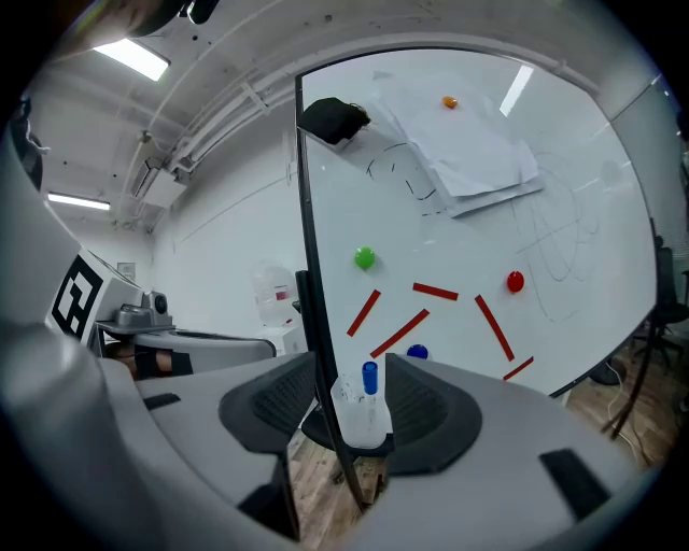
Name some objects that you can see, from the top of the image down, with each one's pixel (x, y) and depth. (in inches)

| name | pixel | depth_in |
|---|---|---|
| green round magnet | [364, 256] | 8.7 |
| red magnetic strip | [425, 288] | 8.2 |
| red magnetic strip | [420, 316] | 8.2 |
| blue round magnet | [419, 351] | 7.9 |
| blue round magnet | [369, 369] | 6.2 |

